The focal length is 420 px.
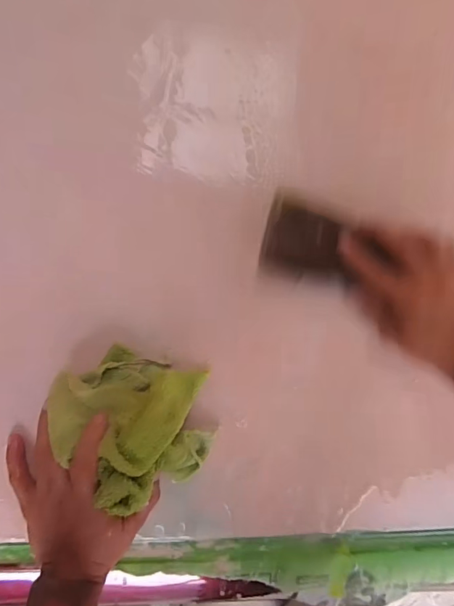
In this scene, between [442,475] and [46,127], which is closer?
[46,127]

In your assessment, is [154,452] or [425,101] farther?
[425,101]

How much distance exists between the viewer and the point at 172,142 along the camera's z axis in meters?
0.400

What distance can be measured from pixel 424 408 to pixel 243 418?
193 mm

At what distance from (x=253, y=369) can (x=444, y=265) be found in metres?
0.199

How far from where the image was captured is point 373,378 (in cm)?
42.9

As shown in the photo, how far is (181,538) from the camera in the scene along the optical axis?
1.362 ft

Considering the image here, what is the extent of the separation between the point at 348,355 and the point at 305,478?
13.2 cm

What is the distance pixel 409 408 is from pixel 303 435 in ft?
0.386

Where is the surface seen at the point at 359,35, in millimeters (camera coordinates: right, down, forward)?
(135, -272, 423)

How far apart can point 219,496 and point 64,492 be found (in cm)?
14.6

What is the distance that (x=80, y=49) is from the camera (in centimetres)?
37.9

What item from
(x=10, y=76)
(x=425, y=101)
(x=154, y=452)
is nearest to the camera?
(x=154, y=452)

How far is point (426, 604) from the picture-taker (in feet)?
6.530

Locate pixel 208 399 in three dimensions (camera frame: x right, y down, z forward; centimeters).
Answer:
(-1.8, 9.3, 40.3)

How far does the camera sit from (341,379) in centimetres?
42.3

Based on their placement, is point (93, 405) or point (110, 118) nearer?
point (93, 405)

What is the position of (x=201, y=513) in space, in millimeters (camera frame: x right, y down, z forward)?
(-24, 206, 411)

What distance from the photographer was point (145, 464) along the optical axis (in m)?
0.331

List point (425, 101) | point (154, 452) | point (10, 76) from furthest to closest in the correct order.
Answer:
1. point (425, 101)
2. point (10, 76)
3. point (154, 452)

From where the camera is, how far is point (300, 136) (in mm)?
412

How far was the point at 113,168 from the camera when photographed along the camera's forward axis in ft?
1.313

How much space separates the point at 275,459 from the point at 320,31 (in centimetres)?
43.1
